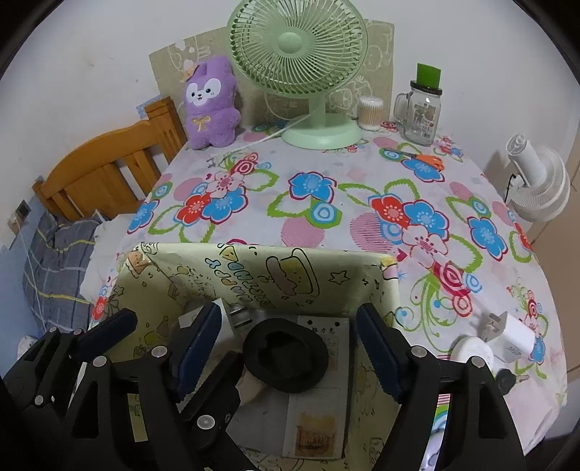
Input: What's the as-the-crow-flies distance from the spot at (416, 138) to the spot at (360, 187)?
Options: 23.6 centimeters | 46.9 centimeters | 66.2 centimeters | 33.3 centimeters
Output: 23.6 centimeters
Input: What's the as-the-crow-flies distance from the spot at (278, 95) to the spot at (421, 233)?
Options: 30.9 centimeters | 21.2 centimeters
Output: 30.9 centimeters
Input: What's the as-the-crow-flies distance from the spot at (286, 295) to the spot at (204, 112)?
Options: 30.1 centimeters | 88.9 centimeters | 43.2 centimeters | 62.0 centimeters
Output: 43.2 centimeters
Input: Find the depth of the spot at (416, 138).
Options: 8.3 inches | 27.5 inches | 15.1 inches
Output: 15.1 inches
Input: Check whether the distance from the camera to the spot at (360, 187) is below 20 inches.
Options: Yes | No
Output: Yes
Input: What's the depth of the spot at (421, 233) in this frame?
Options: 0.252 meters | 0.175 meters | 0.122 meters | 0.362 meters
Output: 0.252 meters
